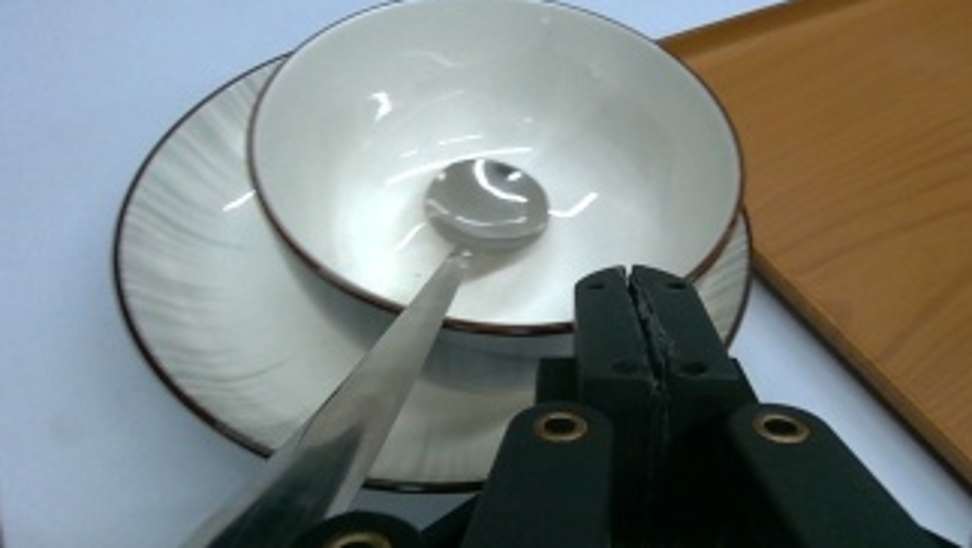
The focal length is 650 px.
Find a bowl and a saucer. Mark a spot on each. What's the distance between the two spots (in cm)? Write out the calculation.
Bowl: pixel (449, 76), depth ≈ 18.8 cm
Saucer: pixel (251, 332), depth ≈ 18.1 cm
Offset in the image plane ≈ 9.1 cm
Depth offset = 18.8 − 18.1 = 0.7 cm
Distance = √(offset in the image plane² + depth offset²) = √(9.1² + 0.7²) = 9.1 cm
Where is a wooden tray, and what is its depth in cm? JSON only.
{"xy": [964, 97], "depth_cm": 31.1}
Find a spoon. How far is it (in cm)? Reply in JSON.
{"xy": [486, 206], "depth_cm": 18.2}
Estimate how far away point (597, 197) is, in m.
0.192
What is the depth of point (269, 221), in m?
0.130
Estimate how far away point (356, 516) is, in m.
0.061
